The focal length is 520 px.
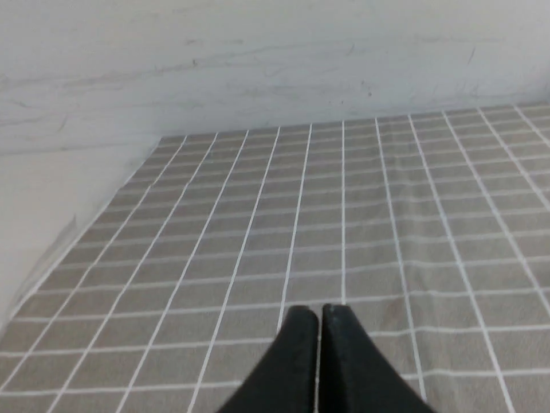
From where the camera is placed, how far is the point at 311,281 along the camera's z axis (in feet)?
1.399

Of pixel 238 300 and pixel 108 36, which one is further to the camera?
pixel 108 36

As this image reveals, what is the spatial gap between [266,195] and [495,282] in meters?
0.275

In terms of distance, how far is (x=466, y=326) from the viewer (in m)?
0.351

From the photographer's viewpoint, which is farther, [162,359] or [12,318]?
[12,318]

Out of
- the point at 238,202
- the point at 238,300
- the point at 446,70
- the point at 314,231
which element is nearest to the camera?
the point at 238,300

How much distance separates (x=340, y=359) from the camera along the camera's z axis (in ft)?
0.291

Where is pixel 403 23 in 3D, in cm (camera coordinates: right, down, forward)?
(17.5, -24.9, 69.9)

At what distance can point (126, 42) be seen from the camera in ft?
2.504

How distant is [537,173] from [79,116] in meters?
0.661

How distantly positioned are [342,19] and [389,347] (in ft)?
1.652

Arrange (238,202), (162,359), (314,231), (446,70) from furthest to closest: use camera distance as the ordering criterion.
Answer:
(446,70), (238,202), (314,231), (162,359)

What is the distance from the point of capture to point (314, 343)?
95 millimetres

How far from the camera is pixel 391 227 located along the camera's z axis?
48.0cm

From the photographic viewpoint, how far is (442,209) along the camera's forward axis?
0.495 metres

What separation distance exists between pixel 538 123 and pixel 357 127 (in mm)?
238

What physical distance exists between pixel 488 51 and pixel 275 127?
320mm

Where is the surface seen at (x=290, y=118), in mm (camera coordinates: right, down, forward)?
(23, -134, 787)

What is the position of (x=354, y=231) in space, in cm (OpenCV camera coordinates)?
(7.6, 2.4, 48.5)

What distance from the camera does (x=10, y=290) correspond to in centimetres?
49.6

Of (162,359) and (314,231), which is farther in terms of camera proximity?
(314,231)

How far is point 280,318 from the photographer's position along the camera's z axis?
1.286ft

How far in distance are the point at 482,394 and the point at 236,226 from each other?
0.975ft
